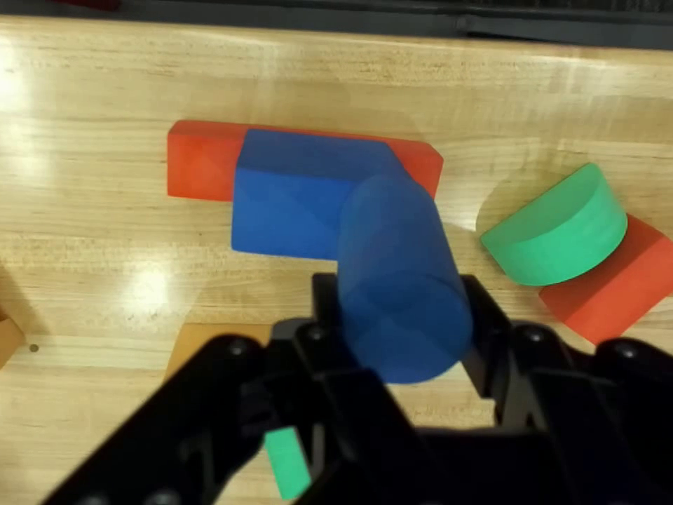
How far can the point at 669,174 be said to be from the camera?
0.334m

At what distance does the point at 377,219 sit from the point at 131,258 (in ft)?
0.738

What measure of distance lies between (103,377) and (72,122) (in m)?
0.189

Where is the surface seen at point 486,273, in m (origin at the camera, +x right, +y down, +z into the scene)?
(0.102, 0.014, 0.356)

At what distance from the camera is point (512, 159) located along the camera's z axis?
0.323 meters

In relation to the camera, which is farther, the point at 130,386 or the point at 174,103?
the point at 130,386

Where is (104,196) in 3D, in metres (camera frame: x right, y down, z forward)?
(-0.147, -0.036, 0.316)

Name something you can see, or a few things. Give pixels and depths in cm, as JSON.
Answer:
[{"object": "blue block", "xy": [289, 207], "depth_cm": 20.8}, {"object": "green half-disc", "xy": [558, 236], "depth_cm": 30.2}, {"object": "blue cylinder", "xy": [399, 274], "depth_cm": 13.8}, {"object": "red bar", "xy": [202, 163], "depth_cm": 26.6}]

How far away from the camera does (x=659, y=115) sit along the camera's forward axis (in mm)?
317

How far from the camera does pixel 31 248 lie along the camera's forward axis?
0.327m

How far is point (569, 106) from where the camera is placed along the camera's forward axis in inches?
12.27

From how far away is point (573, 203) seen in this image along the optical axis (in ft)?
1.006

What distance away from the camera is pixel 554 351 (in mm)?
121

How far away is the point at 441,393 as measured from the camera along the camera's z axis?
39.8 centimetres

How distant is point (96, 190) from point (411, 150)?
194mm

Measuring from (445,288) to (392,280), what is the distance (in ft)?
0.047

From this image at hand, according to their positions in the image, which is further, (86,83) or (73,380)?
(73,380)

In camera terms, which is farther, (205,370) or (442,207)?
(442,207)
